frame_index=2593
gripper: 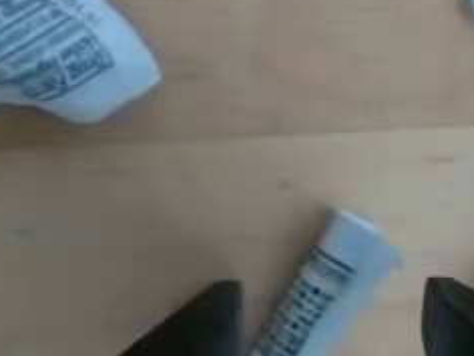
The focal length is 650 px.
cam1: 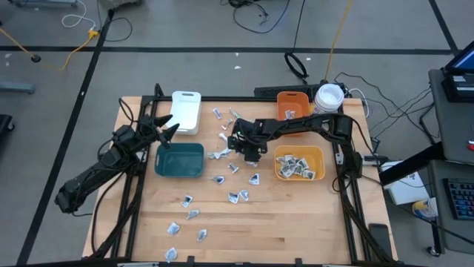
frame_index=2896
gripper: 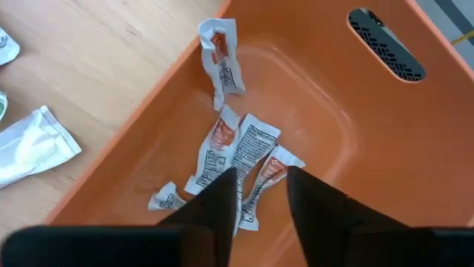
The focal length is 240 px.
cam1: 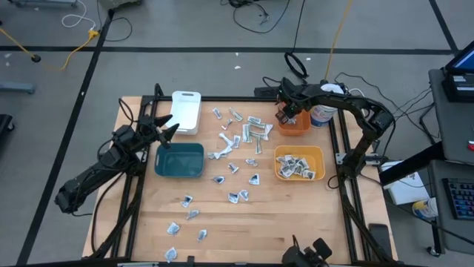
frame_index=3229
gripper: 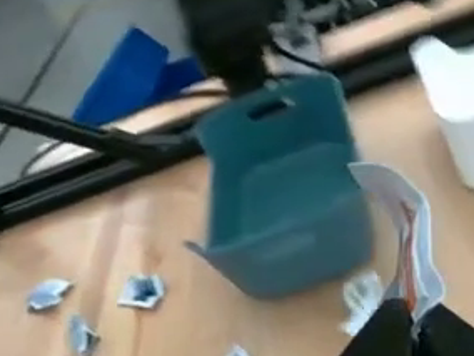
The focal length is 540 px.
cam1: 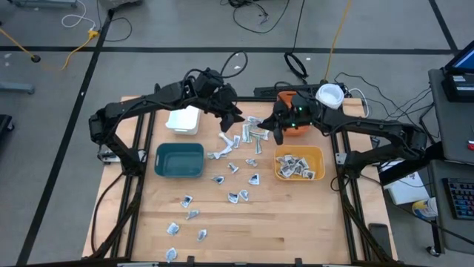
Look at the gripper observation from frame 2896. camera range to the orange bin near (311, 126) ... 163mm.
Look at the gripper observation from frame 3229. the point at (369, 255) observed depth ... 418mm.
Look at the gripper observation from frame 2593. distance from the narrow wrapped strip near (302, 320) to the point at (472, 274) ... 39mm.
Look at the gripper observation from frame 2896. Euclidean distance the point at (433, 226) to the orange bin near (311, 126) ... 82mm.
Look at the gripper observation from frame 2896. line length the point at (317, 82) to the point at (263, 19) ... 54mm.
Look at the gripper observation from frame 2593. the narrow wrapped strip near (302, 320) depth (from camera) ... 104mm.
